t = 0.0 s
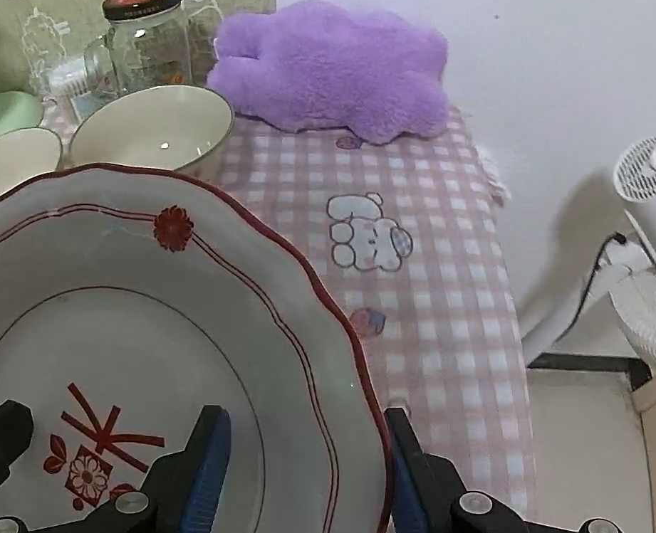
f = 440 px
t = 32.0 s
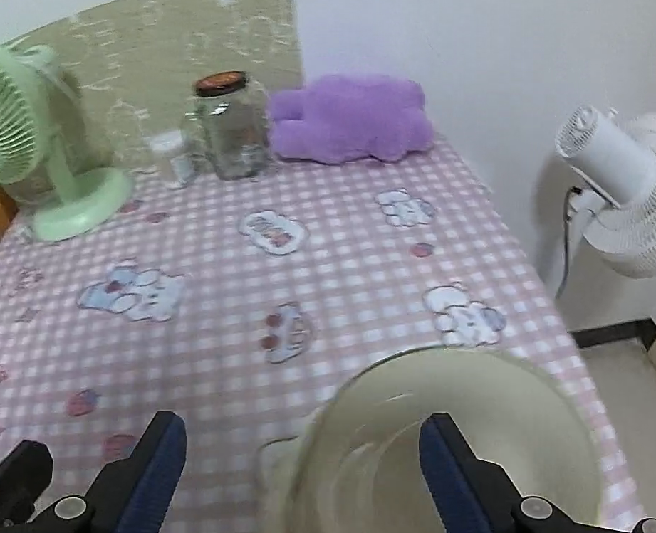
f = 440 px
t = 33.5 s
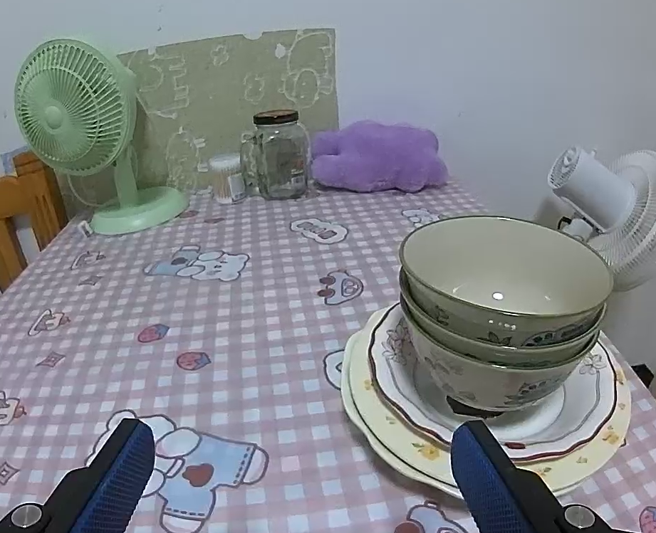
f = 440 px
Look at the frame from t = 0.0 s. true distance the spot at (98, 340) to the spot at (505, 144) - 53.0cm
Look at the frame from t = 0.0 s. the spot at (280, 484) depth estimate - 10.3cm
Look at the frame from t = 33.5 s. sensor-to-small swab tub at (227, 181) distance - 68.9cm
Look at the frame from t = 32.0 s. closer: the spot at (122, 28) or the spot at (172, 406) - The spot at (172, 406)
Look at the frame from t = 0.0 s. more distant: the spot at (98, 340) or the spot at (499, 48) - The spot at (499, 48)
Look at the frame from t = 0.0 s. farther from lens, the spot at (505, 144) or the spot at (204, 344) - The spot at (505, 144)
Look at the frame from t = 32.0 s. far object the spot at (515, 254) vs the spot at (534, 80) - The spot at (534, 80)
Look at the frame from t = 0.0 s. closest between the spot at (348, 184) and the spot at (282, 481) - The spot at (282, 481)
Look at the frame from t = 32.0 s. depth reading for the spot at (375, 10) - 55.7cm
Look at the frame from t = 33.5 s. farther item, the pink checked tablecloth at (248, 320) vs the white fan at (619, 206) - The white fan
